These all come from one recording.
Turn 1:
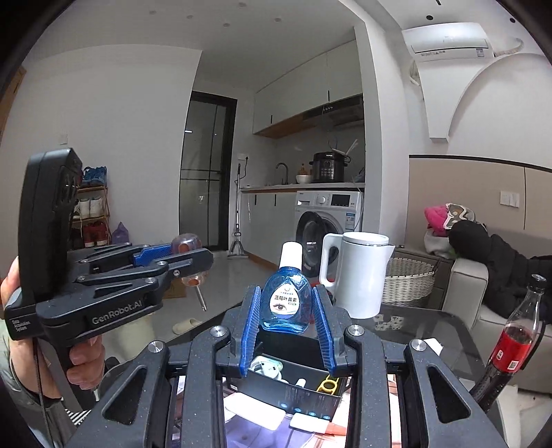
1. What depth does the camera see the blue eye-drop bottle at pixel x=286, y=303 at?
Its depth is about 0.11 m.
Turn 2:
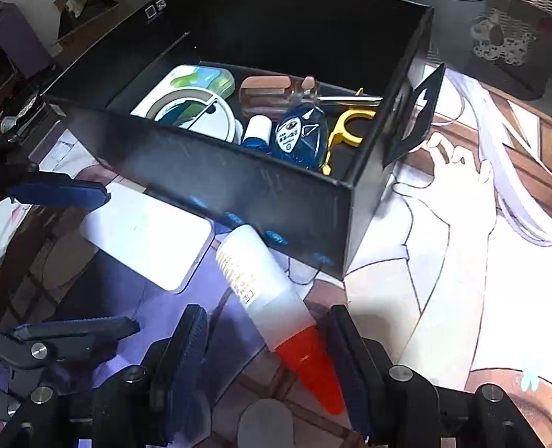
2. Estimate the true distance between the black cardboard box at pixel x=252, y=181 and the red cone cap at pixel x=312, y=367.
Estimated: 0.07 m.
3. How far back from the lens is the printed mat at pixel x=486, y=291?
Maybe 0.12 m.
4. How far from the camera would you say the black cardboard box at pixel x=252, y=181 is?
Maybe 0.10 m.
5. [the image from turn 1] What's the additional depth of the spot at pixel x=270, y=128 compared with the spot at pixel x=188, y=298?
Estimated 0.92 m.
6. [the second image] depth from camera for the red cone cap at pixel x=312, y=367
Roughly 0.11 m from the viewpoint.
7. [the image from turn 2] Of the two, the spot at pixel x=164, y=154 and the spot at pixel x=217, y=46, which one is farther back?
That's the spot at pixel x=217, y=46.
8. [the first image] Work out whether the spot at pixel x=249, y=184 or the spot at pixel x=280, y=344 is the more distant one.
Looks like the spot at pixel x=249, y=184.
